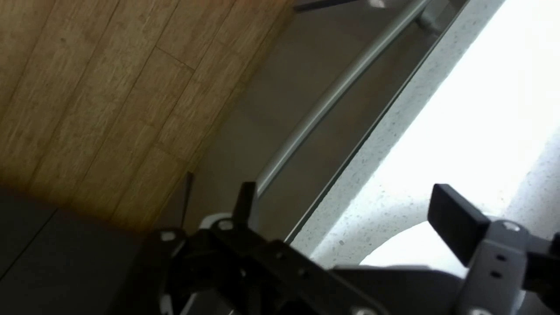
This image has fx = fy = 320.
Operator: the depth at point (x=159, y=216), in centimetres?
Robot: approx. 110.0 centimetres
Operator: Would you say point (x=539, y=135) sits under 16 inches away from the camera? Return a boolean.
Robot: true
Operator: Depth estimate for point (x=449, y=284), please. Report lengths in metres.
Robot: approx. 0.087 metres
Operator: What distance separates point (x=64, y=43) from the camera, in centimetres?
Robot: approx. 88.2 centimetres
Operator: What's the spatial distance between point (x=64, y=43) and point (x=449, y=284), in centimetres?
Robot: approx. 108.0 centimetres
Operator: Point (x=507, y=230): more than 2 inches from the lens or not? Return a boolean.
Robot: true
